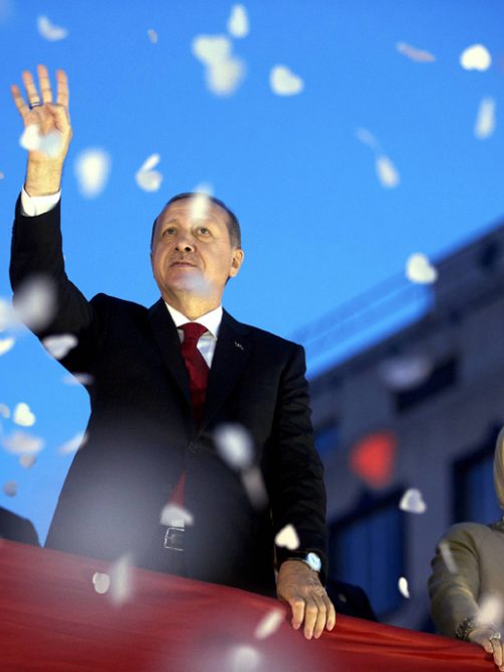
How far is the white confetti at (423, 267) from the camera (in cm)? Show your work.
Edges: (421, 253), (421, 285)
Physical size: about 12.3 cm
Apparent size = 285 - 253 = 32 px
Focal length: about 1680 px
Distance from the camera = focal length * physical size / apparent size = 1680 * 12.3 / 32 = 645.8 cm
